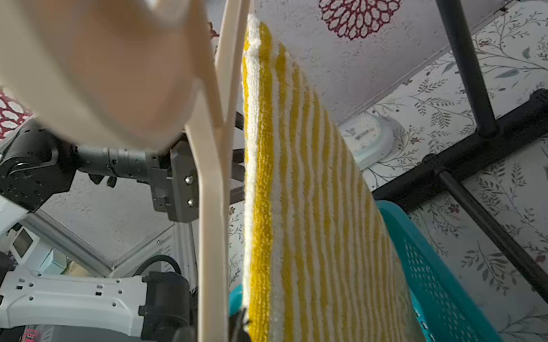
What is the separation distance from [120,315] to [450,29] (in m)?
0.532

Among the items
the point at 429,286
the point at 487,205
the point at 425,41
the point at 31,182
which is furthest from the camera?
the point at 425,41

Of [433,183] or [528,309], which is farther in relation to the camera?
[433,183]

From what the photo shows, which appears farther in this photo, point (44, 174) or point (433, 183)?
point (433, 183)

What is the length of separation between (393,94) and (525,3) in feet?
0.860

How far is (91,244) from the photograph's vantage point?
870 mm

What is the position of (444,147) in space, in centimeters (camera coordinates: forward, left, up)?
(64.8, -25.8, 3.9)

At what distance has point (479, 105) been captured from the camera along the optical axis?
536 millimetres

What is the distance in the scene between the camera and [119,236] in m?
0.882

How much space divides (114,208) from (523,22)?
2.808 feet

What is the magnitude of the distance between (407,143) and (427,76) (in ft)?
0.501

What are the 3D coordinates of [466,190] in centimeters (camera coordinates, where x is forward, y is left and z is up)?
(54.6, -24.1, -2.0)

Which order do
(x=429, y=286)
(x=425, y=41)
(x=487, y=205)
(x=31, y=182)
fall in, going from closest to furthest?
(x=31, y=182), (x=429, y=286), (x=487, y=205), (x=425, y=41)

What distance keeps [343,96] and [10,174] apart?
659 millimetres

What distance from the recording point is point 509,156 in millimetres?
585

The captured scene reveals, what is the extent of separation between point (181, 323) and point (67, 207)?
0.426 m

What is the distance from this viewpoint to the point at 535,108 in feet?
1.859

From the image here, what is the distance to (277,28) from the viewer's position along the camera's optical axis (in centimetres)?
71.6

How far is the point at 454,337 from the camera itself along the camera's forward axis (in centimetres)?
47.0

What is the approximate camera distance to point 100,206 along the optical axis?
0.823 meters

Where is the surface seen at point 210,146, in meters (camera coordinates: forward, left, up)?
(0.097, 0.017, 0.006)

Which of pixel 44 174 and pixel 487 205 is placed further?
pixel 487 205

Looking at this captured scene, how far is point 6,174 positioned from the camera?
33.4 centimetres
